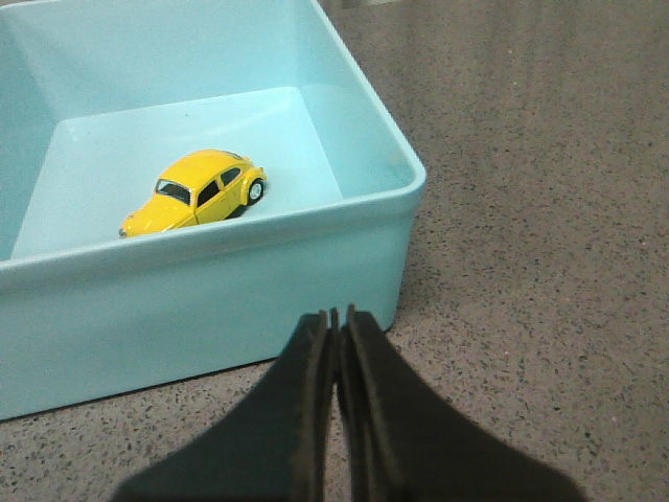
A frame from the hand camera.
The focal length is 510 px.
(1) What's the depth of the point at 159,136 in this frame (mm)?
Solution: 435 millimetres
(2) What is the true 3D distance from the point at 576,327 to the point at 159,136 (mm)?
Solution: 345 millimetres
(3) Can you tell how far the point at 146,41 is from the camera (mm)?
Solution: 437 millimetres
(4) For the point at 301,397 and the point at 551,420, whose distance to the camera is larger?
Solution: The point at 551,420
